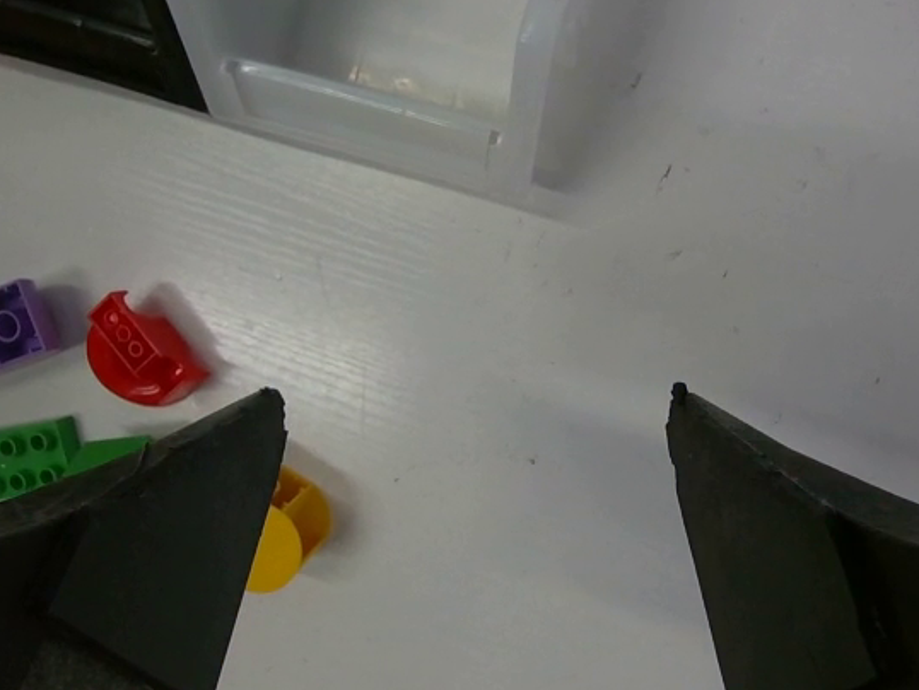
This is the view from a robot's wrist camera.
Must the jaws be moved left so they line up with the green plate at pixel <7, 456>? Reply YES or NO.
YES
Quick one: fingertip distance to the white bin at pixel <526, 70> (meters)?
about 0.100 meters
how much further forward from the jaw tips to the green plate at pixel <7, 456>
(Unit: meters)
about 0.062 meters
